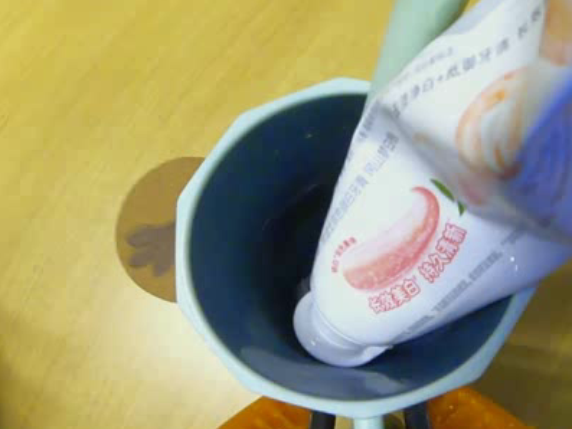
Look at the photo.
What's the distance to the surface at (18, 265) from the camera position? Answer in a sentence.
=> Looking through the camera, the surface at (18, 265) is about 226 millimeters away.
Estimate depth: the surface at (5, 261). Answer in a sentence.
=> Seen from the camera, the surface at (5, 261) lies at a depth of 229 millimeters.
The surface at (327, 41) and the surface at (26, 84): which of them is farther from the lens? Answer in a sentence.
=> Comparing the surface at (327, 41) with the surface at (26, 84), the object at greater depth is the surface at (26, 84).
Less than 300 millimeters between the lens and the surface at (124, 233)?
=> Yes.
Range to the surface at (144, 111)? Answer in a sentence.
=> The camera depth at the surface at (144, 111) is 235 millimeters.
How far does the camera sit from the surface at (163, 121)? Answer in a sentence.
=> The z-distance from the camera to the surface at (163, 121) is 230 millimeters.
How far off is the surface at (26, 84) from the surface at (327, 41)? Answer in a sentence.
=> As the crow flies, the surface at (327, 41) to the surface at (26, 84) is 204 millimeters.
